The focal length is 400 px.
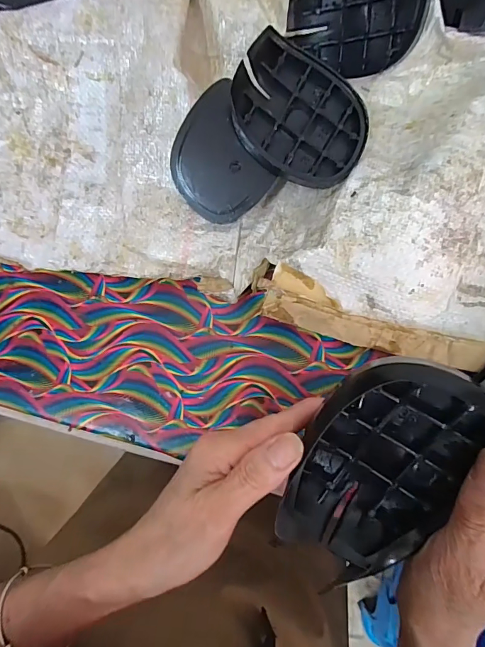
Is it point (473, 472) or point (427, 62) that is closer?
point (473, 472)

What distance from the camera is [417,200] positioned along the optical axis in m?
0.302

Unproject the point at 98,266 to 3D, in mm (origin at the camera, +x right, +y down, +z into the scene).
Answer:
(-126, -50, 348)

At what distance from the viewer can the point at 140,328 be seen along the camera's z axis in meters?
0.346

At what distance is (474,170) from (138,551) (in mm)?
351

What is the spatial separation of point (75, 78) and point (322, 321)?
12.31 inches

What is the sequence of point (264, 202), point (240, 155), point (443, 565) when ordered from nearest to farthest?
1. point (443, 565)
2. point (240, 155)
3. point (264, 202)

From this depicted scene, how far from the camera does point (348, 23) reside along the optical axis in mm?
354

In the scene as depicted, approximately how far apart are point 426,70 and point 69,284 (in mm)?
380

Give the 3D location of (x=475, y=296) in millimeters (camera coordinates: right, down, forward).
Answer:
(202, -24, 343)

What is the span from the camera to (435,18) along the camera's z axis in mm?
324

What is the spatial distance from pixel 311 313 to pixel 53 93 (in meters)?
0.314

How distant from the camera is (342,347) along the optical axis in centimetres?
33.7

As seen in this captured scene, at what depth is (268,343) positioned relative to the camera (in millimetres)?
342

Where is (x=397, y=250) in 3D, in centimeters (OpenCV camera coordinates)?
(12.1, -5.7, 30.8)

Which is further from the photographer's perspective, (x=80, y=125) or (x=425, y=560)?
(x=80, y=125)

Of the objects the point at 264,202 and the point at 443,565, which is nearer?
the point at 443,565

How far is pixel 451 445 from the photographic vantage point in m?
0.201

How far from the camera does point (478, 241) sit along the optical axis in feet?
1.096

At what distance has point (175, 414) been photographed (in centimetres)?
32.7

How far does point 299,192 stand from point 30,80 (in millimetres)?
269

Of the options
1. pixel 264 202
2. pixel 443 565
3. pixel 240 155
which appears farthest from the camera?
pixel 264 202

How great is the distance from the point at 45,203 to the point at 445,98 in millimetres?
379
